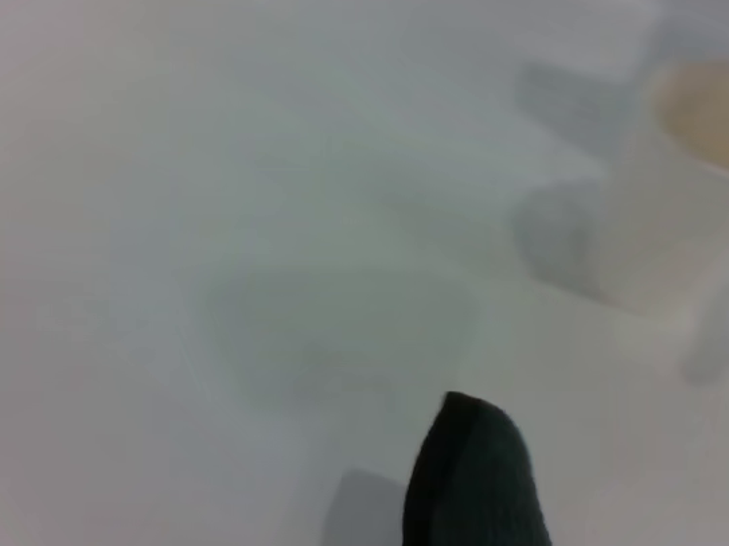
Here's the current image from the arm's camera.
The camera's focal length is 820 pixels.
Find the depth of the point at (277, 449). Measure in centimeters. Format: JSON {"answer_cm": 27.1}
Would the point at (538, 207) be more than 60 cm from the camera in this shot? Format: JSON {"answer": false}
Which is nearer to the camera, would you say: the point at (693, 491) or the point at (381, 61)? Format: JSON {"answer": "point at (693, 491)"}
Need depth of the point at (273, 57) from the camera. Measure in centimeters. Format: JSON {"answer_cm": 41.8}
